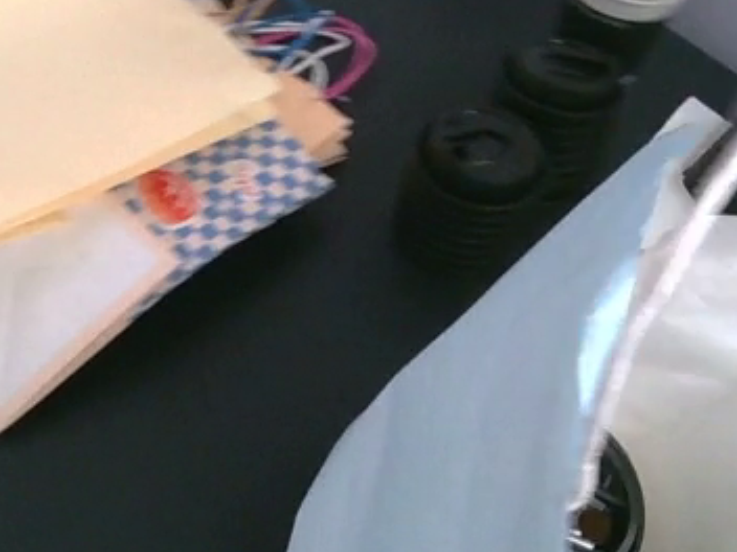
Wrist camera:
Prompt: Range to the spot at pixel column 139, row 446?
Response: The distance from the camera to the spot at pixel column 139, row 446 is 47.0 centimetres.

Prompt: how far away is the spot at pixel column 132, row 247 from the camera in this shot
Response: The camera sees the spot at pixel column 132, row 247 at a depth of 49.5 centimetres.

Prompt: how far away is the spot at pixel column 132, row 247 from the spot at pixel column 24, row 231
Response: A string stretched from the spot at pixel column 24, row 231 to the spot at pixel column 132, row 247 would measure 6.5 centimetres.

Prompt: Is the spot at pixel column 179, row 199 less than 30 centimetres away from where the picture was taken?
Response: No

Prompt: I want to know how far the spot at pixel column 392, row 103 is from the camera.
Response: From where the picture was taken, the spot at pixel column 392, row 103 is about 67.8 centimetres away.

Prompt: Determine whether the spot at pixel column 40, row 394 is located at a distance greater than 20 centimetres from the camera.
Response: Yes

